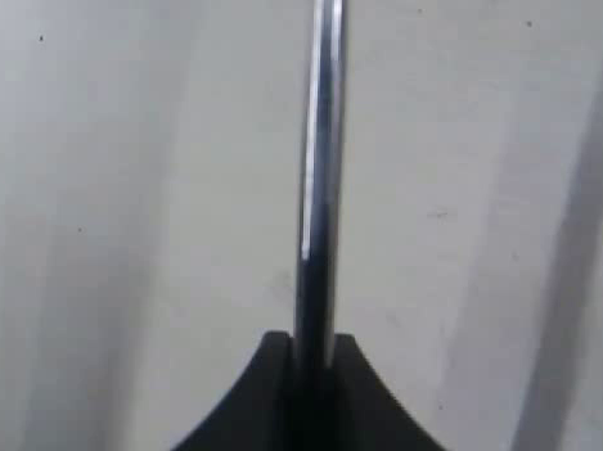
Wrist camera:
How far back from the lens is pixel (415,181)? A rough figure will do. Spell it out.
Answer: eighteen centimetres
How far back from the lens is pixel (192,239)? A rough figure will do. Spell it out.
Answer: twenty-four centimetres
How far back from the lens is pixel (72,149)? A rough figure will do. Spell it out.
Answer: twenty-eight centimetres
